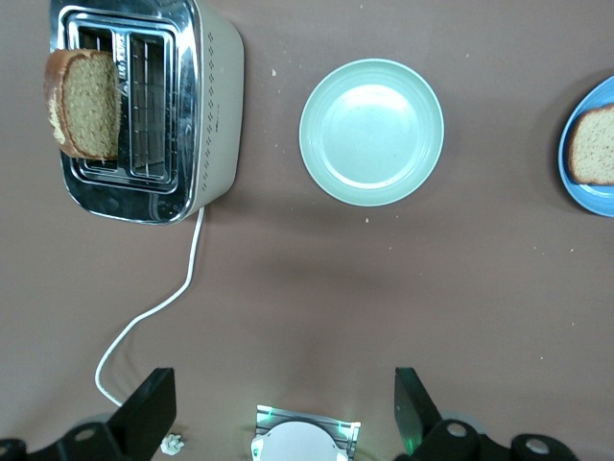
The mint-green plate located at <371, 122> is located 43.4 centimeters from the end effector's fingertips.
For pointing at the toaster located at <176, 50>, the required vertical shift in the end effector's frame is up.
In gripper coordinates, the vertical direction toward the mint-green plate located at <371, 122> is up.
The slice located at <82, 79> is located 34.8 centimeters from the end effector's fingertips.
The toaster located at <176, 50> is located 33.0 centimeters from the end effector's fingertips.
